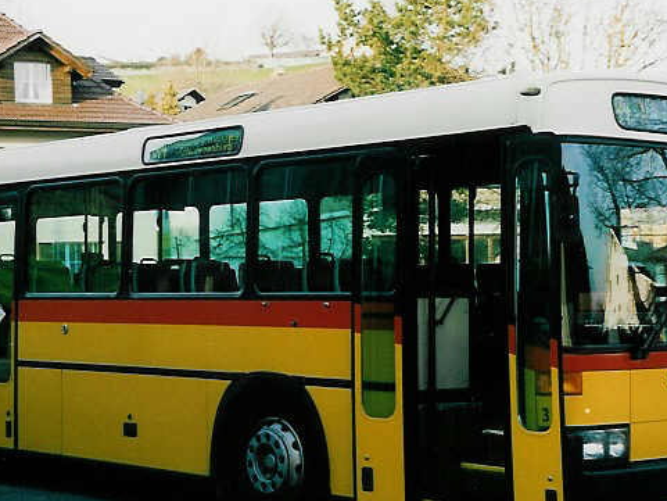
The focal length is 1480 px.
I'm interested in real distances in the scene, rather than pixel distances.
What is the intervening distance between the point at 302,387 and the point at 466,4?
19498 mm

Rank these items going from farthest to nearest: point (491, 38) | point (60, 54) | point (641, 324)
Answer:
1. point (60, 54)
2. point (491, 38)
3. point (641, 324)

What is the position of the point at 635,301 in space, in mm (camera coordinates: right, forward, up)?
(1737, 8602, -295)

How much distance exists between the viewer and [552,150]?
8519 millimetres

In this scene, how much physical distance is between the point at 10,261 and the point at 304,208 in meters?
3.95

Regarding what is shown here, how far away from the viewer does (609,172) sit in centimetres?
867

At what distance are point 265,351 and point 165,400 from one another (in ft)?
4.25

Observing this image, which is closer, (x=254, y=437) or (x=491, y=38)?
(x=254, y=437)

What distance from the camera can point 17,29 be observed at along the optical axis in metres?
34.3

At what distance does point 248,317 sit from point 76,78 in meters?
25.5

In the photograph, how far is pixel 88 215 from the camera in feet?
39.6

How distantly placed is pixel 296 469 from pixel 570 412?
7.92 ft

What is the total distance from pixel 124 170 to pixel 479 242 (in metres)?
3.48

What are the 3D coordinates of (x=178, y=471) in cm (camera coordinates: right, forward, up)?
(-116, 1105, -165)

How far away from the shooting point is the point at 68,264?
12.3m

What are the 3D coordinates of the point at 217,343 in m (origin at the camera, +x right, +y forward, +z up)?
(-0.84, 10.67, -0.67)

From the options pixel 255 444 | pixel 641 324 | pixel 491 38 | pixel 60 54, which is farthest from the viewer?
pixel 60 54

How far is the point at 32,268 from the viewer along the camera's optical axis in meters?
12.7

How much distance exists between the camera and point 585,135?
28.4 ft

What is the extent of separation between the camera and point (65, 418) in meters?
12.2

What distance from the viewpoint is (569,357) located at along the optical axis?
8.32m

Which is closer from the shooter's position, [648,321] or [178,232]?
[648,321]
